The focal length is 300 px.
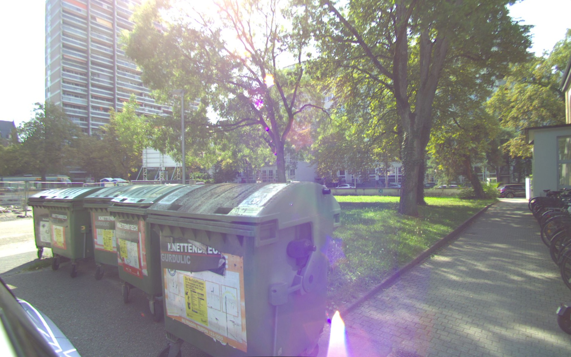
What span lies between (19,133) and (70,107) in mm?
41143

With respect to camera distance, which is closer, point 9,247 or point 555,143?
point 9,247

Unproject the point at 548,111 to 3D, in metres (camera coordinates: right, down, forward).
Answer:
(22.61, -5.44, 25.04)

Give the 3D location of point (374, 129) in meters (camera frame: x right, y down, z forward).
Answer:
(6.59, -3.28, 20.87)

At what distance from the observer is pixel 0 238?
9323 millimetres

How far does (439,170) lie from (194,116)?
1736 cm

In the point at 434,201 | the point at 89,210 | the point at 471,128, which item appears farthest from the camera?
the point at 434,201

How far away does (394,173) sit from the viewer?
54.2 meters

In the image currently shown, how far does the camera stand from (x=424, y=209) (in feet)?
39.0

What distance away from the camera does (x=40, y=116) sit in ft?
129

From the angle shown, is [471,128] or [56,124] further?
[56,124]

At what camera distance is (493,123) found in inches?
726

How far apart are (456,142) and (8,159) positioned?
50035 millimetres

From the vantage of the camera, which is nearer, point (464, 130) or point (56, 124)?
point (464, 130)

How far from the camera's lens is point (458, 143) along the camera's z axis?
2157 centimetres

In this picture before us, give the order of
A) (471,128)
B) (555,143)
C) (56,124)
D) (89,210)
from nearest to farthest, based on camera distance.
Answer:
(89,210)
(555,143)
(471,128)
(56,124)

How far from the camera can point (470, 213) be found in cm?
1140

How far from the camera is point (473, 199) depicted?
19790 mm

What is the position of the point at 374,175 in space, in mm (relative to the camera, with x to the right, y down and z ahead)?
(5504, -138, 17513)

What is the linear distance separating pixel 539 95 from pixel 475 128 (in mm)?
14439

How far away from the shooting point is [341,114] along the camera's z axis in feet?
62.7

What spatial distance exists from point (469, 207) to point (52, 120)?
50171 mm

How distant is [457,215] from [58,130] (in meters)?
48.2
